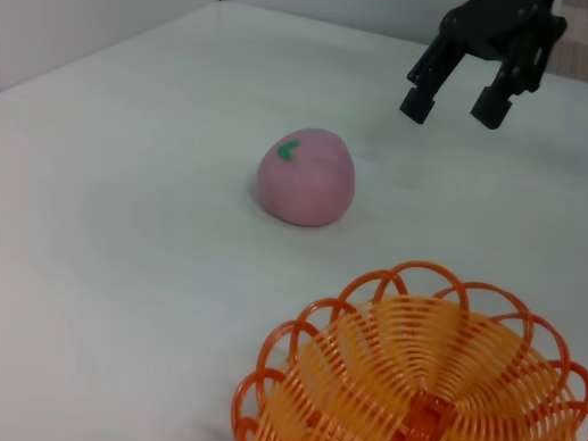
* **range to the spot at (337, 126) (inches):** 22
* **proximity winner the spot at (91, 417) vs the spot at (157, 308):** spot at (91, 417)
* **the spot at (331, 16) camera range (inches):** 31
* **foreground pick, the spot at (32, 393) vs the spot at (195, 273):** spot at (32, 393)
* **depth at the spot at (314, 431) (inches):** 11
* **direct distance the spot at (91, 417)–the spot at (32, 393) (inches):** 1
